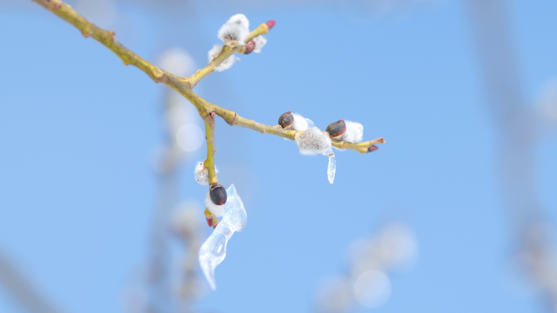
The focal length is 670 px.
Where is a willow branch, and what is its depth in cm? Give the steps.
Location: (226, 55)
Edges: (189, 83), (266, 25)
Size in pixels = sqrt((266 - 189)^2 + (83 - 25)^2) = 96 px
Physical size: about 2.9 cm
Distance = focal length * physical size / size in pixels = 670 * 2.9 / 96 = 20.2 cm
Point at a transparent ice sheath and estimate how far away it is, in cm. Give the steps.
Location: (222, 235)
Edges: (205, 277), (236, 188)
Size in pixels = sqrt((236 - 205)^2 + (277 - 188)^2) = 94 px
Physical size: about 2.6 cm
Distance = focal length * physical size / size in pixels = 670 * 2.6 / 94 = 18.5 cm
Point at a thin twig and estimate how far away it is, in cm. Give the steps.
Location: (210, 148)
Edges: (209, 113), (212, 184)
Size in pixels = sqrt((212 - 209)^2 + (184 - 113)^2) = 71 px
Physical size: about 2.0 cm
Distance = focal length * physical size / size in pixels = 670 * 2.0 / 71 = 18.9 cm
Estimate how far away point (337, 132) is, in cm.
20.1
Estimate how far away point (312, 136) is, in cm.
19.3
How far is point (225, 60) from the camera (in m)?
0.208
